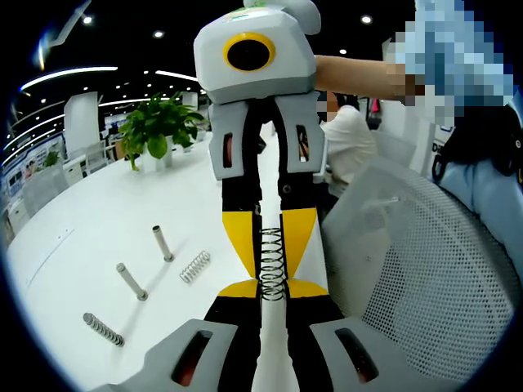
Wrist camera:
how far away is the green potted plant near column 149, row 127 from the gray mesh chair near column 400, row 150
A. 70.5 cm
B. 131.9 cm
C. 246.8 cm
B
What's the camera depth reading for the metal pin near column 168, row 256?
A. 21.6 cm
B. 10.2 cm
A
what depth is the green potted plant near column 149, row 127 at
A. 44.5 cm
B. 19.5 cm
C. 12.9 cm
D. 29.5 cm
A
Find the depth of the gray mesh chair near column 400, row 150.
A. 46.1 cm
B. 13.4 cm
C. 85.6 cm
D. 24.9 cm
C
